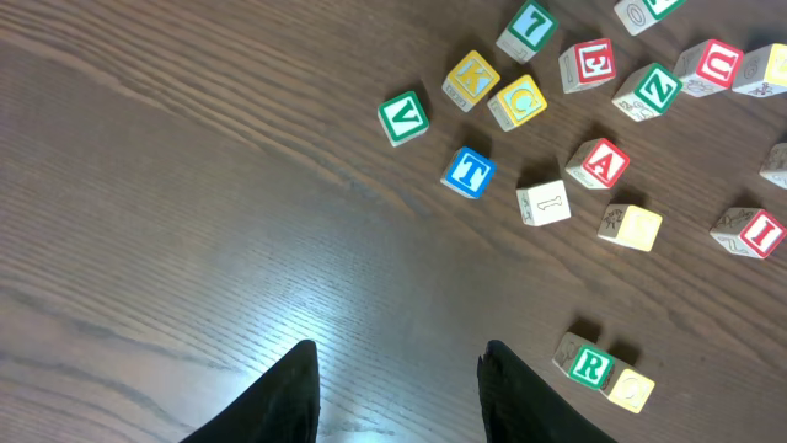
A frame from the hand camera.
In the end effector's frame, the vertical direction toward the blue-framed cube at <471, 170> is down.
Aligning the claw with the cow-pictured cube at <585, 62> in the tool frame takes 144 millimetres right and 49 millimetres up.
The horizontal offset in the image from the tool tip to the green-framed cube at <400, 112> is 3 millimetres right.
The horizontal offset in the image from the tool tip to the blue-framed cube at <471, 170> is 57 millimetres right.
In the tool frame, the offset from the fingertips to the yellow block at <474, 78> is 58 millimetres right, 37 millimetres up and 245 millimetres forward.
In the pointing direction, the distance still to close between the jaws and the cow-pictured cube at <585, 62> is 253 millimetres.
